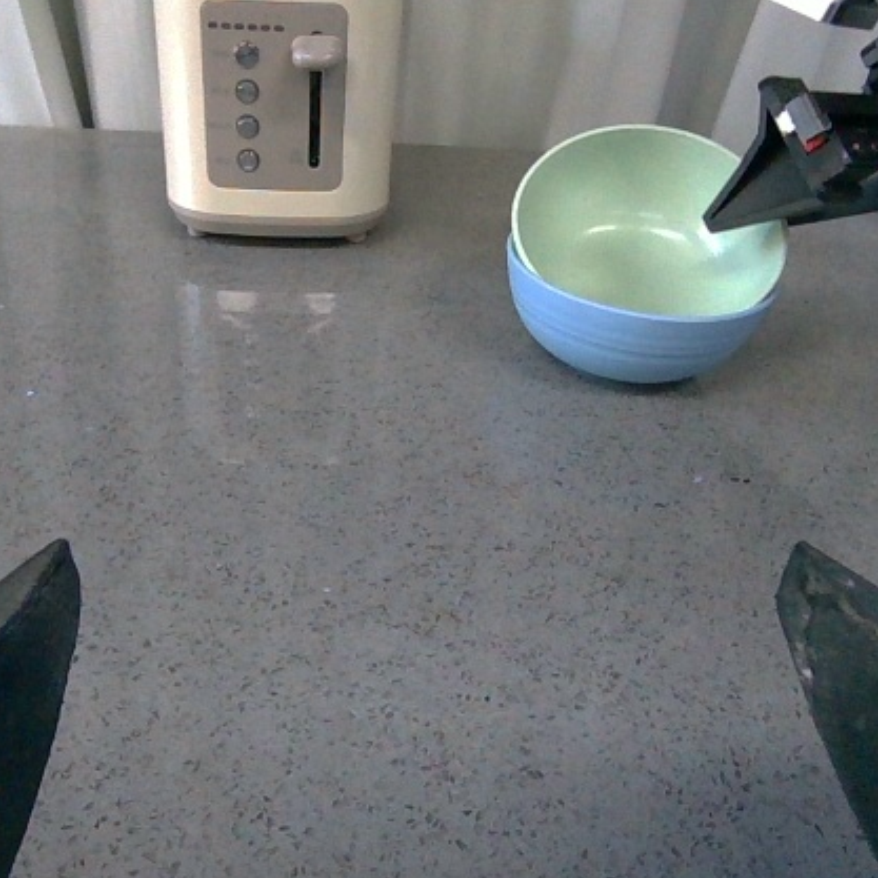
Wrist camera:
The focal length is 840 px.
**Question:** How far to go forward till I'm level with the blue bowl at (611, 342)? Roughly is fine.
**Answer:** Approximately 27 cm.

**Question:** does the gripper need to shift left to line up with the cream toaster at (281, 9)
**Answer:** Yep

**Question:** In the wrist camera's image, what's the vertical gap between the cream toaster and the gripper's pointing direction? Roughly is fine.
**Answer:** Moving 2 cm up aligns it.

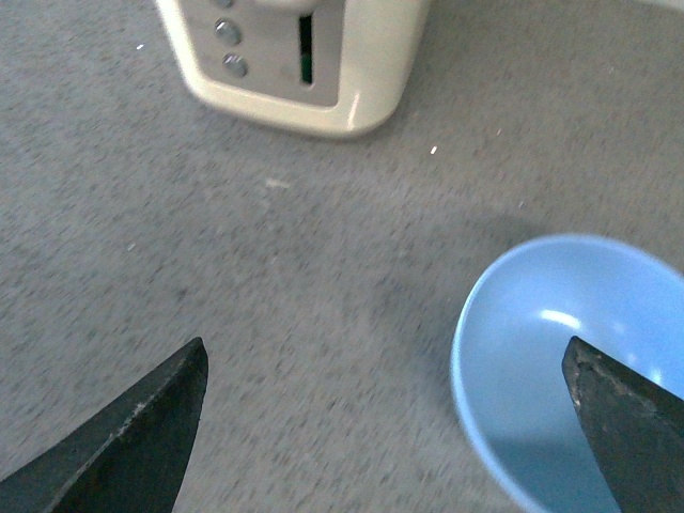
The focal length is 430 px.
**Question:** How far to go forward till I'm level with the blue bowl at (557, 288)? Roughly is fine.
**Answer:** Approximately 12 cm.

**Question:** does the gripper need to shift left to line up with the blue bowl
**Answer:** Nope

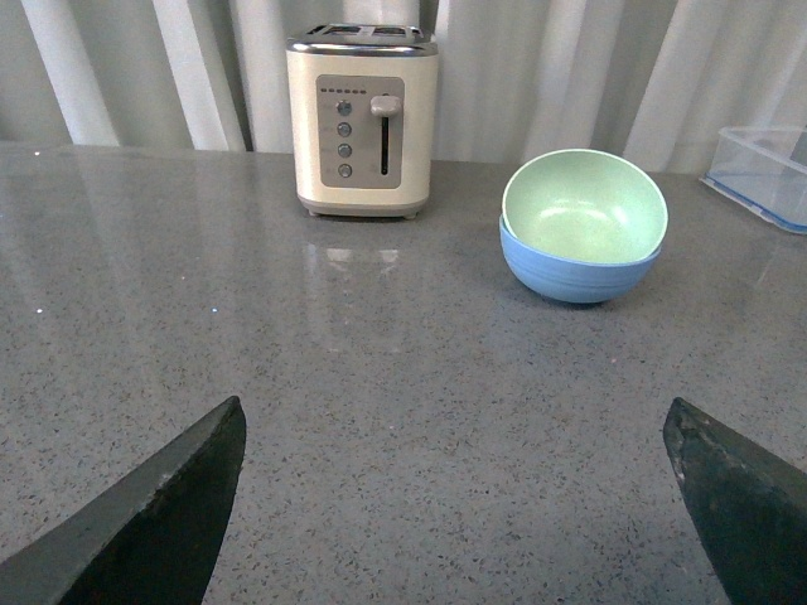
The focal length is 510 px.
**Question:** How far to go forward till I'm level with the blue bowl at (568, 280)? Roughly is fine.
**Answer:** Approximately 27 cm.

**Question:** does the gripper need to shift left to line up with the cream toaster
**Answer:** Yep

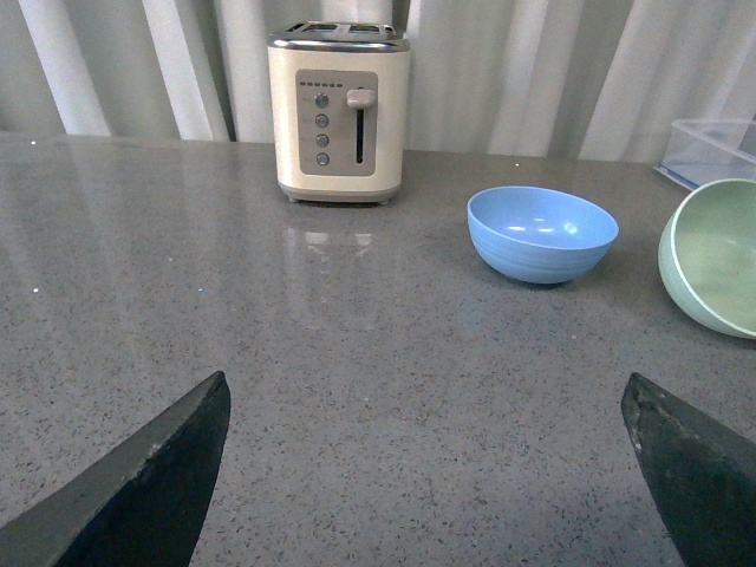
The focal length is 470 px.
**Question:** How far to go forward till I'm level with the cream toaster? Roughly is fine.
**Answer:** Approximately 44 cm.

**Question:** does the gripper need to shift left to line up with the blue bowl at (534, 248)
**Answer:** Nope

